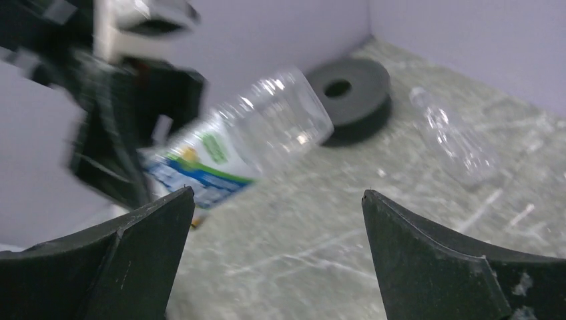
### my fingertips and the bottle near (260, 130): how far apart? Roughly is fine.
8 centimeters

